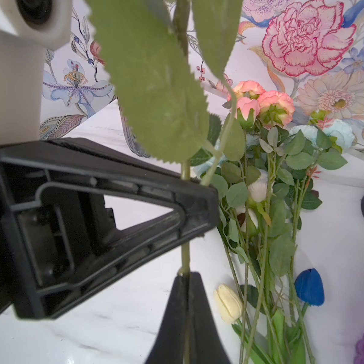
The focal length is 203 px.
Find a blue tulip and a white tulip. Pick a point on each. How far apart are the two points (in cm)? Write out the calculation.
Blue tulip: at (309, 287), depth ~ 27.3 cm
White tulip: at (227, 303), depth ~ 27.3 cm
Gap in the image plane ~ 11.3 cm
Depth gap = 27.3 - 27.3 = 0.0 cm
Total distance = sqrt(gap in the image plane**2 + depth gap**2) = sqrt(11.3**2 + 0.0**2) = 11.3 cm
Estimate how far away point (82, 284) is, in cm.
8.1
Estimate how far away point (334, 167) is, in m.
0.36
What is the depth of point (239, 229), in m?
0.32
